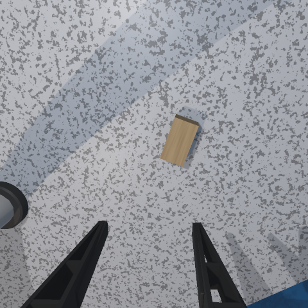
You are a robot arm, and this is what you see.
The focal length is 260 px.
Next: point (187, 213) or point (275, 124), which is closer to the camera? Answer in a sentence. The nearer one is point (275, 124).
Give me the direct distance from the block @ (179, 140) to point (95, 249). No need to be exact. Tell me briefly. About 29 centimeters.
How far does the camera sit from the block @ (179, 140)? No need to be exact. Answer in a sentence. The block @ (179, 140) sits about 38 centimeters away.
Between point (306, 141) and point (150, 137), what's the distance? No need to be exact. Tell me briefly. ~25 centimeters
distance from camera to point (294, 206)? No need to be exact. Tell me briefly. Depth: 42 centimeters.
